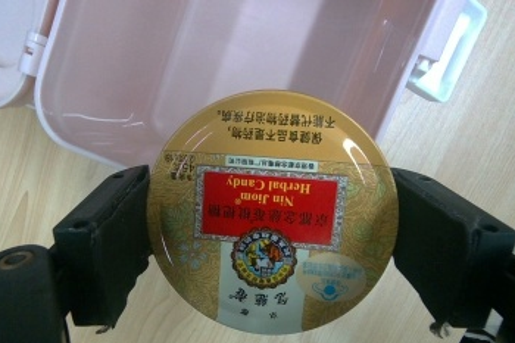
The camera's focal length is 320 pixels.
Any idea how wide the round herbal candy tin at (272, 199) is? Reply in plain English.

Around 6.7 cm, I'd say.

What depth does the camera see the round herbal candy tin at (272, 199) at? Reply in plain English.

Maybe 8.4 cm.

